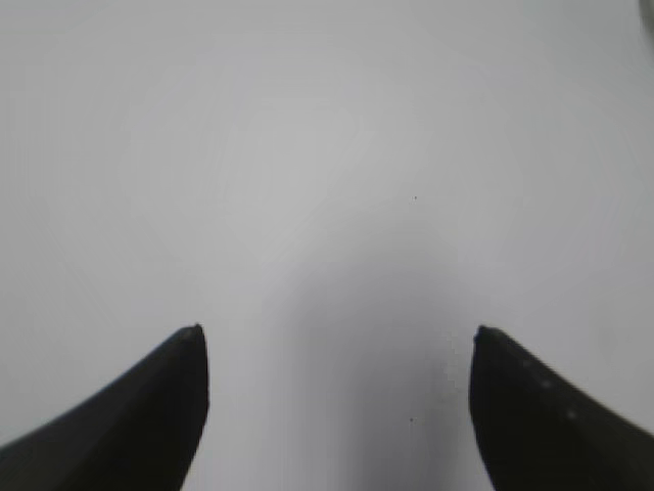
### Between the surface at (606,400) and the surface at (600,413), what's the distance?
roughly 27.3 cm

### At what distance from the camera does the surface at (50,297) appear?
roughly 33.0 cm

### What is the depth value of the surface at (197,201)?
roughly 33.1 cm

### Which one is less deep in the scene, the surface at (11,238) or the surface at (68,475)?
the surface at (68,475)

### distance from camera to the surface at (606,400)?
roughly 31.2 cm

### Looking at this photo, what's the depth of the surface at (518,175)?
roughly 32.4 cm

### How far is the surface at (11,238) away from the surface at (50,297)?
roughly 4.7 cm

